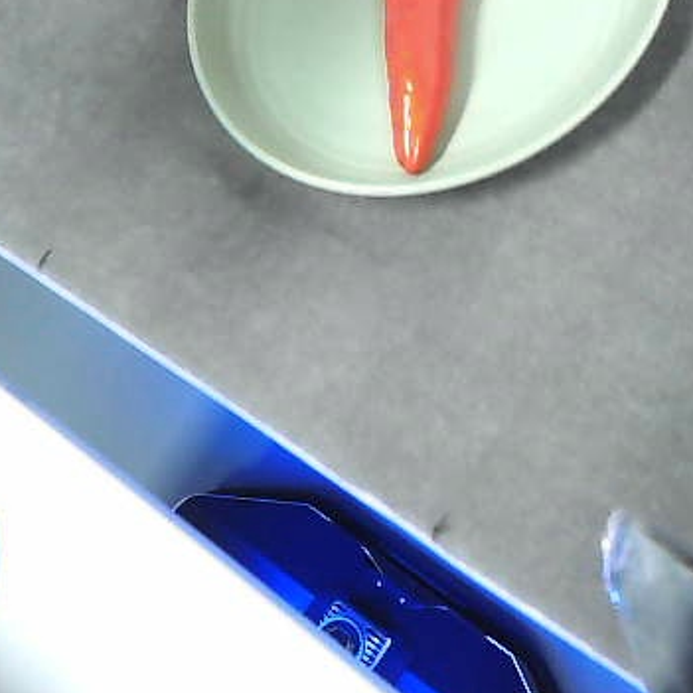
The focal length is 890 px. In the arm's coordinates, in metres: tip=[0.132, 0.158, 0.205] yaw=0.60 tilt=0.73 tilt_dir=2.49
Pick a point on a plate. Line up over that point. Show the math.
Plate: pixel (293, 32)
Where the gripper would land: (453, 608)
Error right in the picture ≈ -0.059 m
Error up in the picture ≈ 0.248 m
Picture right, in the arm's axes = (cos(yaw), sin(yaw)) = (cos(0.60), sin(0.60)) = (0.825, 0.565)
Picture up, in the arm's axes = (-sin(yaw), cos(yaw)) = (-0.565, 0.825)
Move = error right × picture right + error up × picture up = -0.059 × (0.825, 0.565) + 0.248 × (-0.565, 0.825) = (-0.189, 0.171) m
Target = tip + move = (0.132, 0.158) + (-0.189, 0.171) = (-0.057, 0.329) m
Distance to move = √((-0.189)² + 0.171²) = 0.255 m
Lined up before moving (within 0.02 m)? 0.255 ≥ 0.02, so no
